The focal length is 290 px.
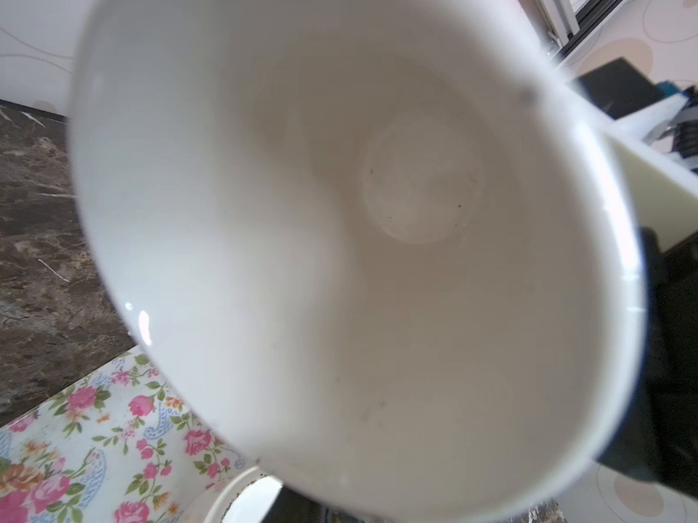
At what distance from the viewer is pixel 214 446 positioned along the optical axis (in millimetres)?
249

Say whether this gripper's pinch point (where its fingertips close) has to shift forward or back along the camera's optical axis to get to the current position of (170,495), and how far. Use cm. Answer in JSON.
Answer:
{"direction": "forward", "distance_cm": 12.6}

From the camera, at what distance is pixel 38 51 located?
31.9 cm

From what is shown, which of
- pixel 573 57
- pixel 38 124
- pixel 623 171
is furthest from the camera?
pixel 573 57

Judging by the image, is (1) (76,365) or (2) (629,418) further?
(1) (76,365)

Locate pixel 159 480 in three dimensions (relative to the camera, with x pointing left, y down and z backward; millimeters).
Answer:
(138, 149, -221)

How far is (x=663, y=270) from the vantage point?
0.265 feet

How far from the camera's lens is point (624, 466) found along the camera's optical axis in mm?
68

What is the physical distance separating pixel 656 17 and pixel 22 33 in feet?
2.737

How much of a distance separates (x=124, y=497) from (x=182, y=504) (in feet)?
0.124

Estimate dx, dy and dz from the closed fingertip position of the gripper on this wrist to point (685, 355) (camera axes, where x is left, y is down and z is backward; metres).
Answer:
(-0.079, -0.029, 0.026)

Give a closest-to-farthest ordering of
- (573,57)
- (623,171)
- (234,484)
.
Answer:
(623,171)
(234,484)
(573,57)

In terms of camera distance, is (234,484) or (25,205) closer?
(234,484)

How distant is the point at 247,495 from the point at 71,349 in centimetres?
17.8

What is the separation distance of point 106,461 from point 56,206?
21.9 centimetres

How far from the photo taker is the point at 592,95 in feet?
0.380

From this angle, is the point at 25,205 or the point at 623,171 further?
the point at 25,205

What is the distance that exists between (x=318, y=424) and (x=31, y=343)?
0.277m

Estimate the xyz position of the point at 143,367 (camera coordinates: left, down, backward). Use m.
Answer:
(0.170, 0.082, -0.253)

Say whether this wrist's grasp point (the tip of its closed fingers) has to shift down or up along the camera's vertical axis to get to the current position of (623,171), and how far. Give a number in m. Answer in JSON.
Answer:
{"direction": "up", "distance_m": 0.082}

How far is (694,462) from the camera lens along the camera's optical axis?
0.060 meters

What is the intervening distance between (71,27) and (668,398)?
1.657 ft

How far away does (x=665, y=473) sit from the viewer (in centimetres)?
6.6

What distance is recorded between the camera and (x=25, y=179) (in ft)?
0.936

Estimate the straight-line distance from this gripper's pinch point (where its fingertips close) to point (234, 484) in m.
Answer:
0.135

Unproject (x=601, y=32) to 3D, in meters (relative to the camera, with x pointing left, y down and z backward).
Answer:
(-0.444, -0.377, -0.490)

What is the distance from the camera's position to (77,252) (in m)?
0.277
